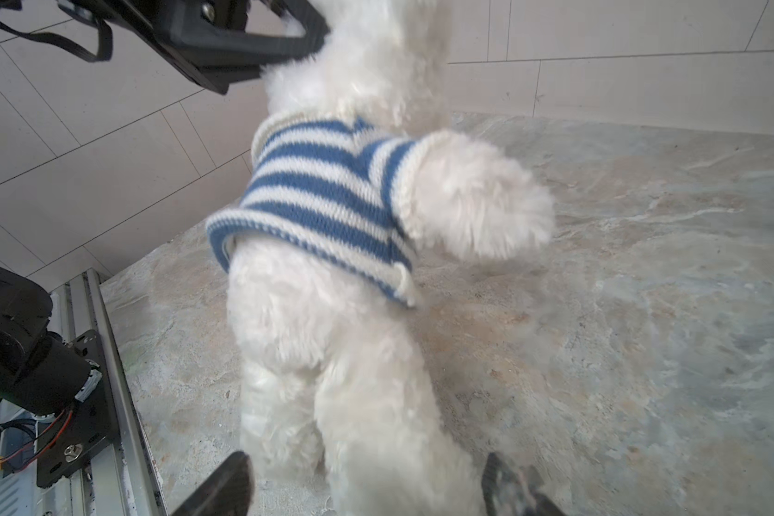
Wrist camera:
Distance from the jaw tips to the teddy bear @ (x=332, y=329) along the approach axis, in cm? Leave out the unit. 4.8
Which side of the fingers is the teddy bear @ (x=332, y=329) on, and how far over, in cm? left: 1.0
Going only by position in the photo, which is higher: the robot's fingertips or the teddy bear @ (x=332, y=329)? The teddy bear @ (x=332, y=329).
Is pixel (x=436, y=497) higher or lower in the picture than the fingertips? Lower.
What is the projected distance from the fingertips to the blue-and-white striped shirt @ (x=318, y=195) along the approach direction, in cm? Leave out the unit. 7.1
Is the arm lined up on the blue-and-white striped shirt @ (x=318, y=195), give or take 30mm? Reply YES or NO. NO.
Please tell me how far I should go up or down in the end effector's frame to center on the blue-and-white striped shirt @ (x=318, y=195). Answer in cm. up: 6.2
